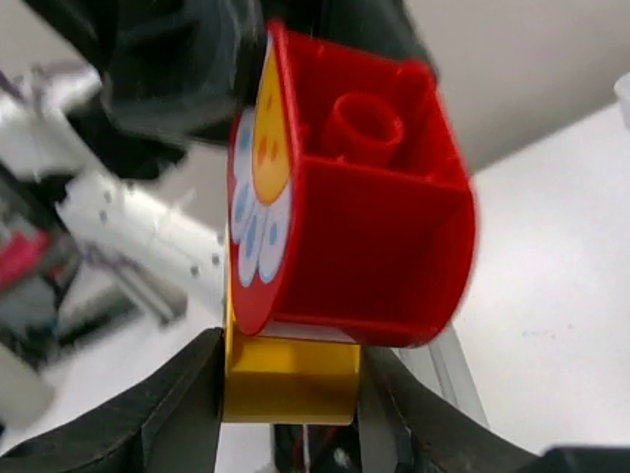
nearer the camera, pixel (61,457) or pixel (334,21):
pixel (61,457)
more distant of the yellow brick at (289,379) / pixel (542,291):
pixel (542,291)
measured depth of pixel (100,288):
1.059 meters
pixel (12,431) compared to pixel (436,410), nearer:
pixel (436,410)
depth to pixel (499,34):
0.663 meters
